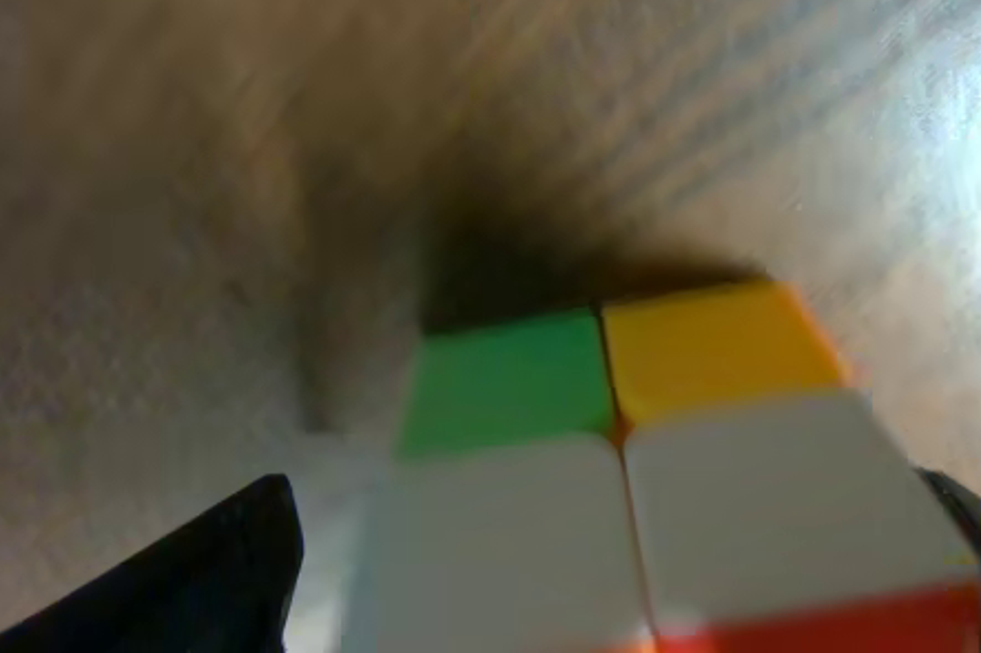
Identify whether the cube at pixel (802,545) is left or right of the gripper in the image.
Right.
